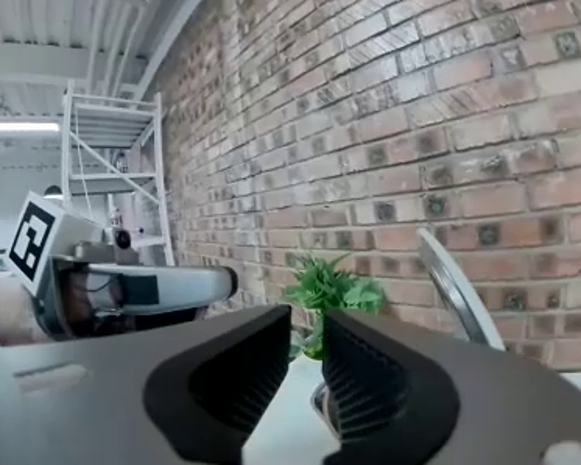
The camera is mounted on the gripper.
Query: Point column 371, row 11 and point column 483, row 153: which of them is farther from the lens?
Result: point column 371, row 11
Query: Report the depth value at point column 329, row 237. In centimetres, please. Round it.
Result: 58 cm
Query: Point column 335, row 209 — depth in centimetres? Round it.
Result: 56 cm
